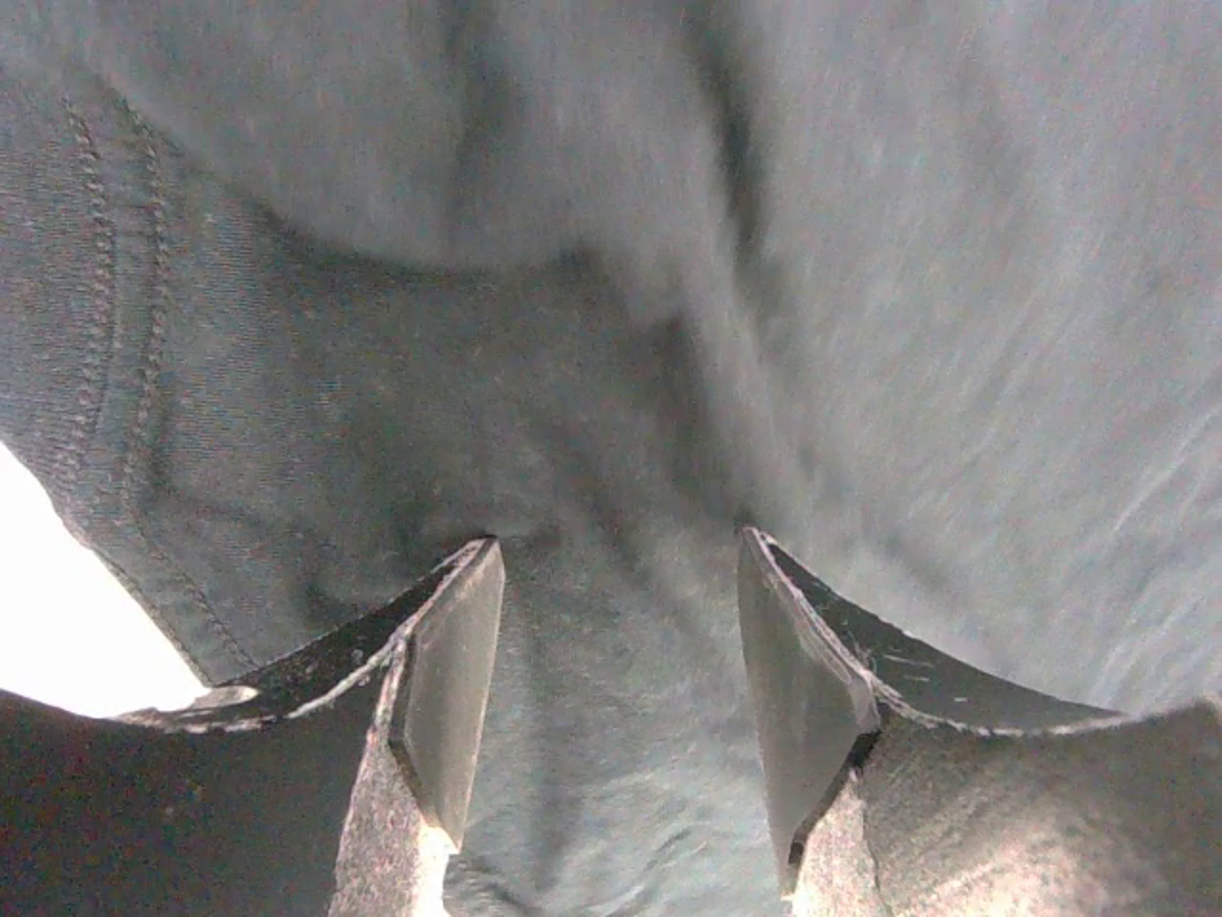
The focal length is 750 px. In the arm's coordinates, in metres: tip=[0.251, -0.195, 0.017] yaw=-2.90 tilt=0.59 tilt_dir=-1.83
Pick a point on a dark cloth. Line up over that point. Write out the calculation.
Dark cloth: at (596, 285)
Where the gripper would land: (600, 536)
Error right in the image ≈ -0.001 m
Error up in the image ≈ 0.052 m
Image right, in the arm's axes = (cos(yaw), sin(yaw)) = (cos(-2.90), sin(-2.90)) = (-0.971, -0.239)
Image up, in the arm's axes = (-sin(yaw), cos(yaw)) = (0.239, -0.971)
Move = error right × image right + error up × image up = -0.001 × (-0.971, -0.239) + 0.052 × (0.239, -0.971) = (0.013, -0.050) m
New position = tip + move = (0.251, -0.195) + (0.013, -0.050) = (0.264, -0.245) m
Length of the move = √(0.013² + (-0.050)²) = 0.052 m
Lined up to begin with (within 0.02 m)? 0.052 ≥ 0.02, so no
